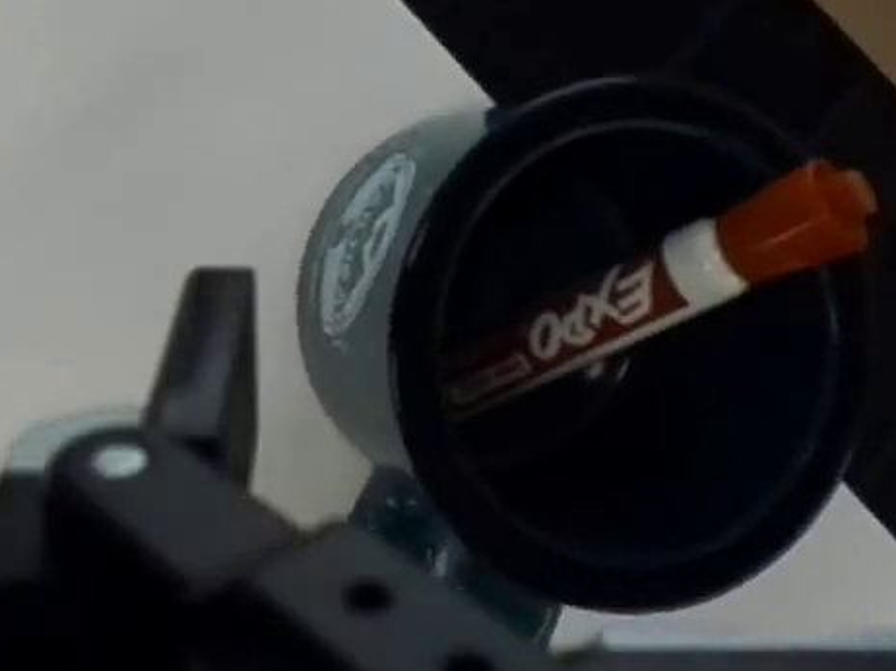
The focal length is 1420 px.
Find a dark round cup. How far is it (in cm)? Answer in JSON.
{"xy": [627, 487], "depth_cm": 31.4}
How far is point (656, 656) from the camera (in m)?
0.093
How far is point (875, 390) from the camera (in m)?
1.303
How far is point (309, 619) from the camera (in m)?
0.088
